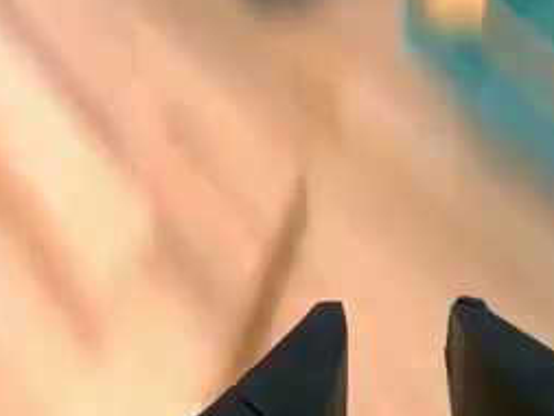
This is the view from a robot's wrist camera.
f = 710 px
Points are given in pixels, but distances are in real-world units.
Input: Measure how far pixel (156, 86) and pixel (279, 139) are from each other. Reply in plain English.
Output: Just about 84 mm.
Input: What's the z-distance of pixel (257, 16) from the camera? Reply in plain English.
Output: Depth: 371 mm.
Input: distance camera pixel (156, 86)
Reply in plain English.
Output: Roughly 379 mm from the viewpoint.
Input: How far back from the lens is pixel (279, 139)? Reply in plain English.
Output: It's 335 mm away.
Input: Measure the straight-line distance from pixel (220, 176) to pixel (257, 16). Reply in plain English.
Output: Somewhere around 92 mm.
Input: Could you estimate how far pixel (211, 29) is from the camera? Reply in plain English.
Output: Close to 381 mm.
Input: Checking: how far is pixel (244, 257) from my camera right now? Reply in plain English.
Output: 317 mm, roughly.
